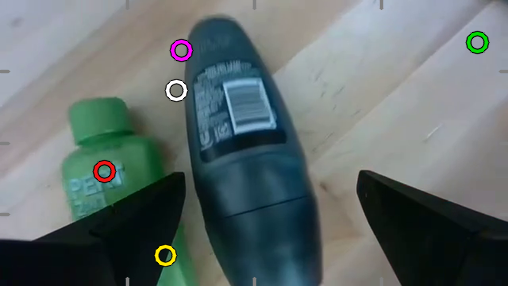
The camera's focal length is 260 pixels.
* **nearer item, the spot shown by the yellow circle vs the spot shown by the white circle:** the spot shown by the yellow circle
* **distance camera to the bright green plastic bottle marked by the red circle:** 10 cm
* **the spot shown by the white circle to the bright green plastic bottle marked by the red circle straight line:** 5 cm
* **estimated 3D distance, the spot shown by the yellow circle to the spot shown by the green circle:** 18 cm
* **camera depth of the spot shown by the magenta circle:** 13 cm
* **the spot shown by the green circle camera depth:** 14 cm
